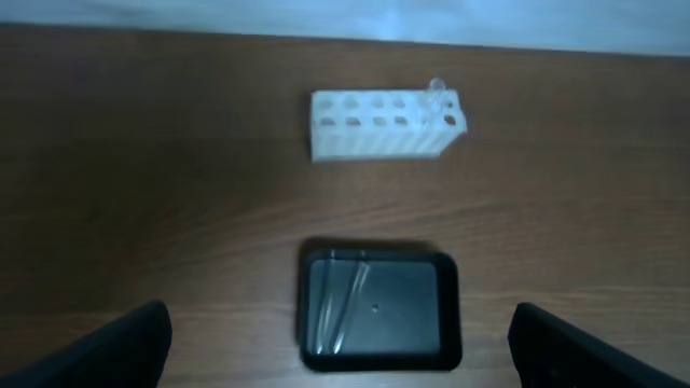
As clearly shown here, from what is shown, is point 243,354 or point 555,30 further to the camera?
point 555,30

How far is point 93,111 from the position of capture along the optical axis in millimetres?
457

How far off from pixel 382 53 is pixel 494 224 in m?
0.31

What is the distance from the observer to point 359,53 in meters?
0.53

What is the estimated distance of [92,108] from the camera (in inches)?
18.03

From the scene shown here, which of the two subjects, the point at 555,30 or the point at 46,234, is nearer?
the point at 46,234

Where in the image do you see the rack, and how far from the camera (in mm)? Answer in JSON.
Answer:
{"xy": [384, 123], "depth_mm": 409}

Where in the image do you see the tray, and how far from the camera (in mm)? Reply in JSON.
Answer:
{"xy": [376, 255], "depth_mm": 451}

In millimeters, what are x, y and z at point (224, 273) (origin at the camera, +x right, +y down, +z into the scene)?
(-137, 95, 424)

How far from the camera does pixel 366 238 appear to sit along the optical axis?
1.501 ft

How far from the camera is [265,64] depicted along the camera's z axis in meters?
0.51

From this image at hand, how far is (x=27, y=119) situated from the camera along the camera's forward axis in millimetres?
444

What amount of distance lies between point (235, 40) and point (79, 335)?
1.406ft

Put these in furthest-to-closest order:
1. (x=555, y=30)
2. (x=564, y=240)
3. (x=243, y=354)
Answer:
1. (x=555, y=30)
2. (x=564, y=240)
3. (x=243, y=354)

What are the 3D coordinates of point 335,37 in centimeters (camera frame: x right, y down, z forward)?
(-0.2, -24.0, 53.1)

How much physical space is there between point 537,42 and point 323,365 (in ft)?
1.88

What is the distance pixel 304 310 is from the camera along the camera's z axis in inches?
16.45

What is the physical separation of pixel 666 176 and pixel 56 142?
34.82 inches

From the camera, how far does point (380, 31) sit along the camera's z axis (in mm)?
521
